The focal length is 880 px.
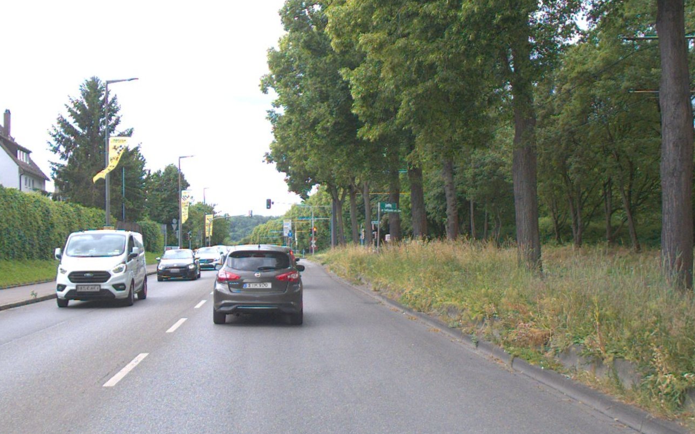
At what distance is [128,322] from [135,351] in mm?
5408

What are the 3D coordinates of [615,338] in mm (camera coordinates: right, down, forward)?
(2891, 1262, 9634)

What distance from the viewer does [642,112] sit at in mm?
53156

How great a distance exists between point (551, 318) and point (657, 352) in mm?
3423

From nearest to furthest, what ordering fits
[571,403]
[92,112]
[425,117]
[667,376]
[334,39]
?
[667,376], [571,403], [334,39], [425,117], [92,112]

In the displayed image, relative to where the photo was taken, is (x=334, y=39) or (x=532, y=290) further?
(x=334, y=39)

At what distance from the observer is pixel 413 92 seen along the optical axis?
2020cm

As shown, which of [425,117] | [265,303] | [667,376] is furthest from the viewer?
[425,117]

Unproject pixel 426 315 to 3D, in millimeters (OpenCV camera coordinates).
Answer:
(1650, 1960, 18426)

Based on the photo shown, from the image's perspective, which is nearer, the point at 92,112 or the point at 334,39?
the point at 334,39

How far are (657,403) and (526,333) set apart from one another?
3.97m

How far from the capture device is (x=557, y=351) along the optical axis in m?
11.1

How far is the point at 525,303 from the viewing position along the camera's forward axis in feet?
40.2

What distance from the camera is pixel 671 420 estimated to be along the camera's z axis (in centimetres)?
734

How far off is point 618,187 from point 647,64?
14687 millimetres

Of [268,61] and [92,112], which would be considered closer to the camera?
[268,61]

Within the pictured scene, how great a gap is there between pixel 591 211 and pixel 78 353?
4876cm

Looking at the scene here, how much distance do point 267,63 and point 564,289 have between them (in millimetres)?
26925

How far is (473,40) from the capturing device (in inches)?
647

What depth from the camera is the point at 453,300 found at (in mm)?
17859

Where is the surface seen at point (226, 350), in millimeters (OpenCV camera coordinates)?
(-1769, 1865, 12745)

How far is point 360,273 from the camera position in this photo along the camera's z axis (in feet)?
117

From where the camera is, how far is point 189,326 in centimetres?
1645
